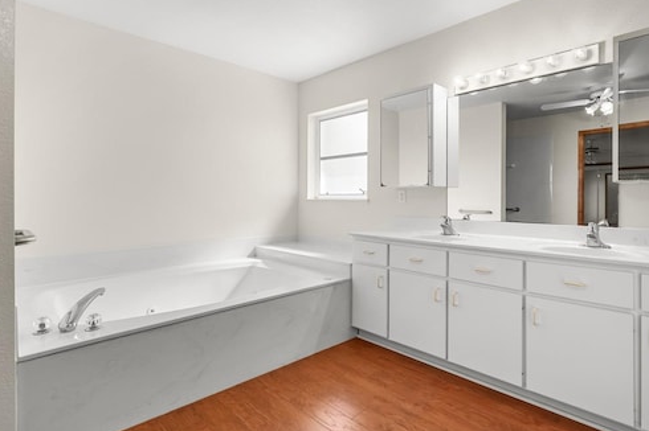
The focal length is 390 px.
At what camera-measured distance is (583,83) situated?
7.00 feet

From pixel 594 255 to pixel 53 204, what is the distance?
3366 millimetres

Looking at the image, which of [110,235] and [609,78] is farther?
[110,235]

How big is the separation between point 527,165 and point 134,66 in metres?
3.03

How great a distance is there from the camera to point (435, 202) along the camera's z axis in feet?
9.78

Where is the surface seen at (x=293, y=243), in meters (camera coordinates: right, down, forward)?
(-0.32, 0.31, 4.22)

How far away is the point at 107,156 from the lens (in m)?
3.15

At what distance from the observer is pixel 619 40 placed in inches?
76.0

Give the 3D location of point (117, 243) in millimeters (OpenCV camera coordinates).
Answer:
(-1593, 228, 3195)

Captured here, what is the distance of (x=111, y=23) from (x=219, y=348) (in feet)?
8.18

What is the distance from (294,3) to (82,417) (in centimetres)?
257

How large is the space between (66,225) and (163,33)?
161 centimetres

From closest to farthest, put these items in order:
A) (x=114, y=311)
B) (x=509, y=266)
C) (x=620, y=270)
(x=620, y=270) < (x=509, y=266) < (x=114, y=311)

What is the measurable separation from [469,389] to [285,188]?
2.79 metres

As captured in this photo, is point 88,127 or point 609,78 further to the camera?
point 88,127

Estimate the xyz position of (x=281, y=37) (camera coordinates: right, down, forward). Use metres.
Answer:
(-0.32, -1.40, 3.17)

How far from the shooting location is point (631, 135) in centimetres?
191

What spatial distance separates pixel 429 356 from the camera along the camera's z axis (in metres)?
2.41

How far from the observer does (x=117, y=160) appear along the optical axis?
3196 millimetres

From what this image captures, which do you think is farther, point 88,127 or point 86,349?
point 88,127

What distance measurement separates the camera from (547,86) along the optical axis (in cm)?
228

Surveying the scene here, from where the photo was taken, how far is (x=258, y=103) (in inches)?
158

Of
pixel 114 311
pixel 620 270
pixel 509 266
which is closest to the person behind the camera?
pixel 620 270
